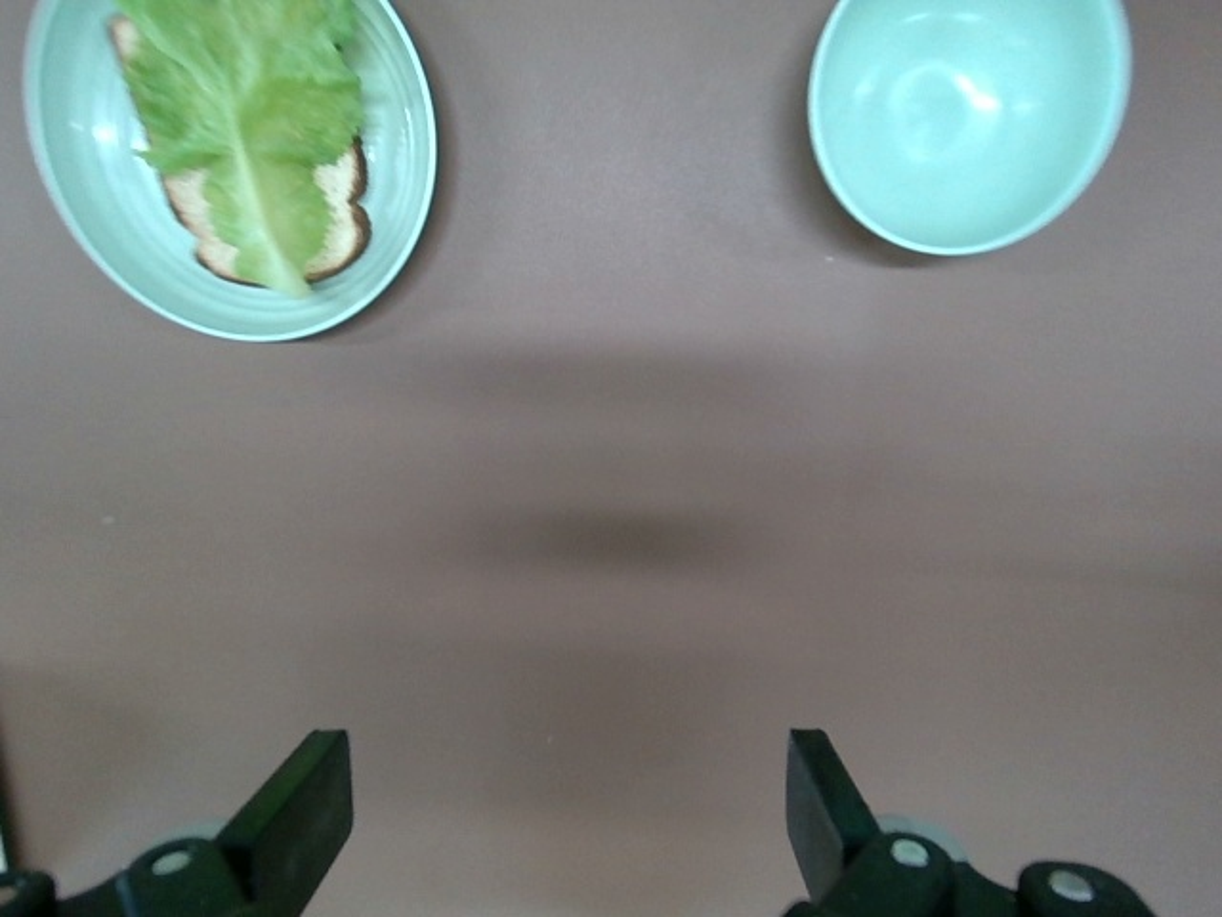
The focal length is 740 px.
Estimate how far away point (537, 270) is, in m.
0.395
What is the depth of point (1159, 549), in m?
0.425
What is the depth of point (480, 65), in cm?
36.9
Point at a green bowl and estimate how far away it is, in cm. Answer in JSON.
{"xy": [969, 115], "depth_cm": 35.7}
